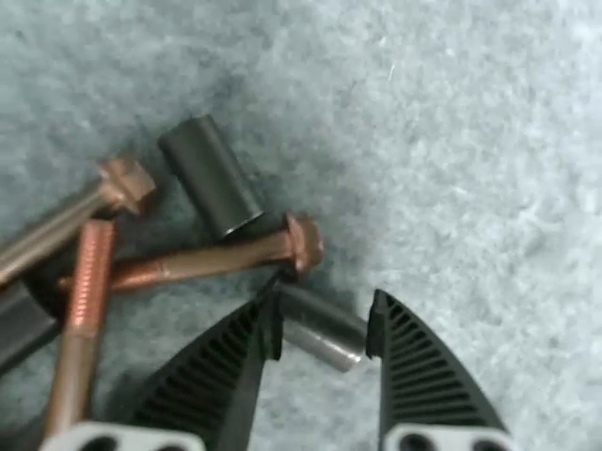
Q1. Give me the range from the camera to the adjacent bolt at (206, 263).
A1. The camera is 122 millimetres from the adjacent bolt at (206, 263).

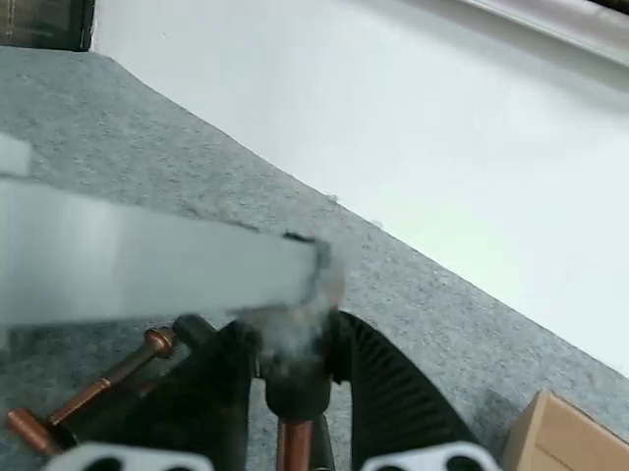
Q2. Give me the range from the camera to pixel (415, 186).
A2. The camera is 480 millimetres from pixel (415, 186).

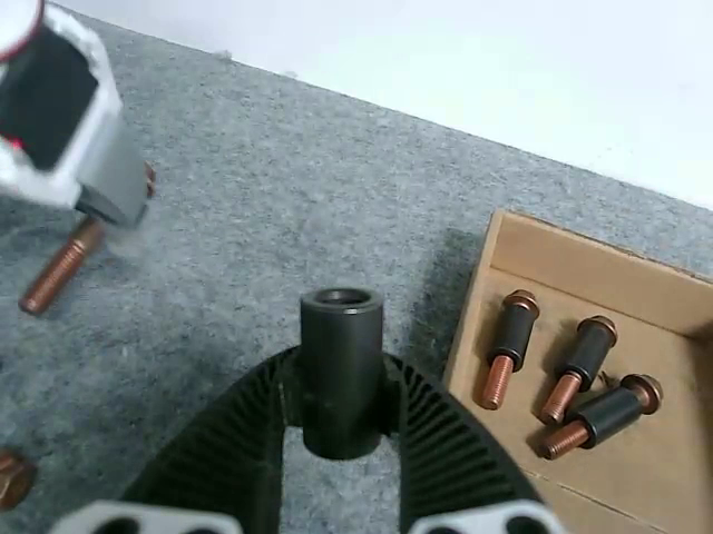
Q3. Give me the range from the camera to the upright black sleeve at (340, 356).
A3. The camera is 112 millimetres from the upright black sleeve at (340, 356).

